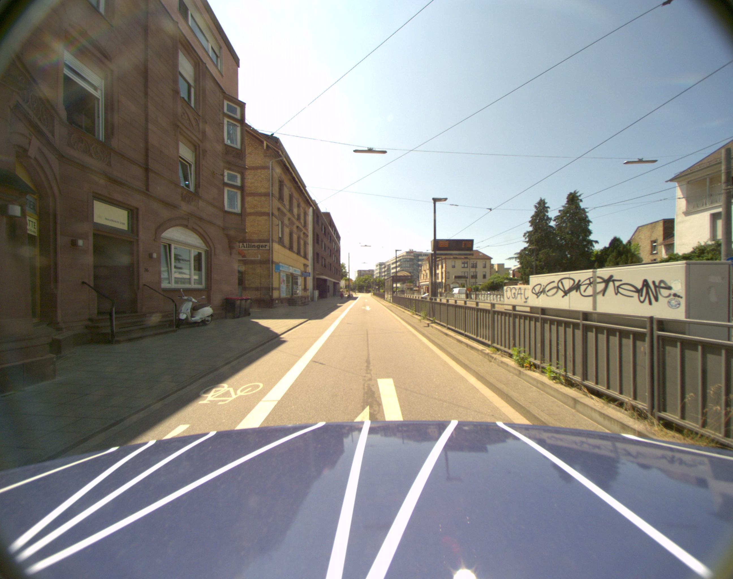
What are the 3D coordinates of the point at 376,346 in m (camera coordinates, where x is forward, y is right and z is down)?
(7.47, 0.26, 1.57)

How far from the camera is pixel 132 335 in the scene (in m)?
7.10

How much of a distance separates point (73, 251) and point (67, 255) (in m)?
0.24

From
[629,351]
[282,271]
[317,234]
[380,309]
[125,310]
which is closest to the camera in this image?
[629,351]

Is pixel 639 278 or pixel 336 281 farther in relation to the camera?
pixel 336 281

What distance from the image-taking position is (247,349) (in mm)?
7138

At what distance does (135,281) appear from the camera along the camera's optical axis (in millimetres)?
8067

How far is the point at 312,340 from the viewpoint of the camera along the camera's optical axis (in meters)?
8.72

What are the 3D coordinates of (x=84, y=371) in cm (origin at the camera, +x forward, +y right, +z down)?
(495, -544, 153)

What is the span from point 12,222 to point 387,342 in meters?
7.57

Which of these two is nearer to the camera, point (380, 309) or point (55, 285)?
point (55, 285)

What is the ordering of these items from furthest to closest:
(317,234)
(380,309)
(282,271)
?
(317,234) → (282,271) → (380,309)

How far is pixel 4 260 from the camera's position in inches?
146

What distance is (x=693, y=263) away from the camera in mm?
18880

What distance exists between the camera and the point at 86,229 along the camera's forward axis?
6.60m

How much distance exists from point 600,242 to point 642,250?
42.7 feet

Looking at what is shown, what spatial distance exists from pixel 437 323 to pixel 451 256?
9.69ft

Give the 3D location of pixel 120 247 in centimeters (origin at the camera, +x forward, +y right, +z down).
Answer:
(803, -773, -140)

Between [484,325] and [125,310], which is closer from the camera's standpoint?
[484,325]

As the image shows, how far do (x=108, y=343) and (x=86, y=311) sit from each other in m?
1.06

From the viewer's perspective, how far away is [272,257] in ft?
66.5

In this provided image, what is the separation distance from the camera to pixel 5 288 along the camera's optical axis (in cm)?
371

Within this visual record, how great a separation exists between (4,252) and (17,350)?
56.8 inches
